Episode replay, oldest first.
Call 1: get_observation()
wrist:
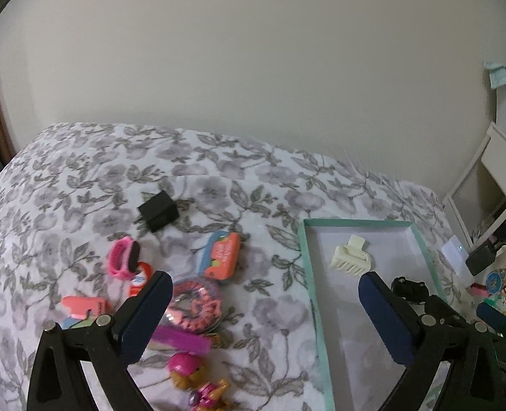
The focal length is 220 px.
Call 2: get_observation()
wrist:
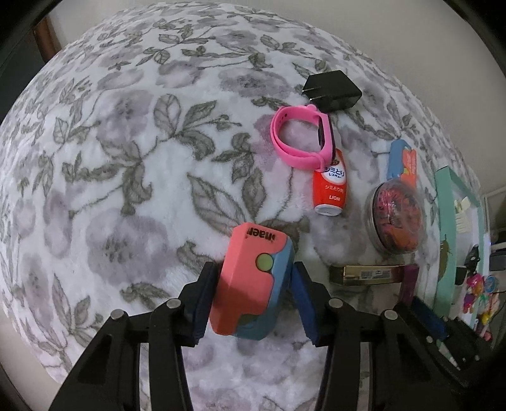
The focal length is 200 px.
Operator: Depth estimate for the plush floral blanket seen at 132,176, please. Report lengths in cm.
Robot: around 13.1cm
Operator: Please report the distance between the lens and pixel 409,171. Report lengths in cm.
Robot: around 15.7cm
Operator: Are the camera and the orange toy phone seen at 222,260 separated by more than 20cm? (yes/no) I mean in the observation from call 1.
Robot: yes
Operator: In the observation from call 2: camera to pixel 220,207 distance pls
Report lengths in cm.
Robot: around 13.8cm
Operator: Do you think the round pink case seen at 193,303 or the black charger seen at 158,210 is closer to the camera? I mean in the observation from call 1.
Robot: the round pink case
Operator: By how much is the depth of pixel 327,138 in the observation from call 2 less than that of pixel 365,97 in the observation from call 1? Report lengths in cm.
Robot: 26.6cm
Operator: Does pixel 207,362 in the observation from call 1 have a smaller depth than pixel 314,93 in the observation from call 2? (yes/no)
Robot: no
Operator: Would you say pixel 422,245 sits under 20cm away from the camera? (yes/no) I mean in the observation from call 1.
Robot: no
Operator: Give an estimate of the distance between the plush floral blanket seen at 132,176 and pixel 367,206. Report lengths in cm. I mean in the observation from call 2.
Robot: around 20.5cm
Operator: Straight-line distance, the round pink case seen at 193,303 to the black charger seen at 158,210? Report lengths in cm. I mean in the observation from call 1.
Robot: around 14.4cm
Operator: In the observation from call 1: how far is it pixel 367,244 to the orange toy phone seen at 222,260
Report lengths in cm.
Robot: around 23.6cm
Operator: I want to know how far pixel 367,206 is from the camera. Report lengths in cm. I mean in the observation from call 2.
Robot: around 15.8cm
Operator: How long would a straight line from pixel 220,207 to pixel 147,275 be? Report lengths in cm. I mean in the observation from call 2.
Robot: around 7.3cm
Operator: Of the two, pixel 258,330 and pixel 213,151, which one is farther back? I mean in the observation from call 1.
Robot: pixel 213,151
